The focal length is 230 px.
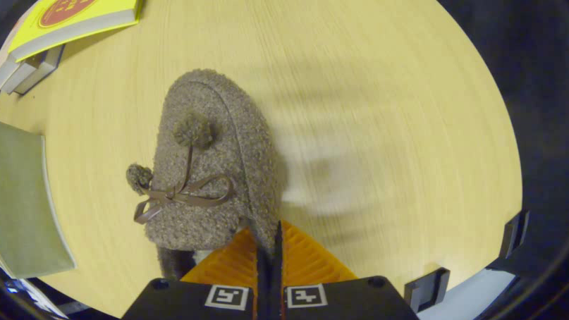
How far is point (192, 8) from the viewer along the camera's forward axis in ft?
0.77

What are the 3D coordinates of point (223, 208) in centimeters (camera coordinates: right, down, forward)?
(-3.3, 3.1, 12.2)

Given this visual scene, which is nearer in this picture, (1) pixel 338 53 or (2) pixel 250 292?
(2) pixel 250 292

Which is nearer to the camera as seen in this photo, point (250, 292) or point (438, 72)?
point (250, 292)

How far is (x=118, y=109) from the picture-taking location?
23.5 centimetres

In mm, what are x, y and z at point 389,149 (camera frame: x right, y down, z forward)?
(116, -11, 237)

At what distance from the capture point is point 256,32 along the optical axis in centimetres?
23.7

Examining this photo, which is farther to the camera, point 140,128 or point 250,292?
point 140,128

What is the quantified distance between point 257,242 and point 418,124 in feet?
0.76

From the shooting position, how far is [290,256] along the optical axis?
10.9 cm

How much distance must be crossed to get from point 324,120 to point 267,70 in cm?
8.9

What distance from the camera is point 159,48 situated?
0.771ft

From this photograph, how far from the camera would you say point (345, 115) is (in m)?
0.24

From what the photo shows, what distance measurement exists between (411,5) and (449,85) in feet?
0.53

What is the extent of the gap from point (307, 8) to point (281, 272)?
0.32 m

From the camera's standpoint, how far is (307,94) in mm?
237

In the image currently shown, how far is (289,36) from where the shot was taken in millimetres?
238
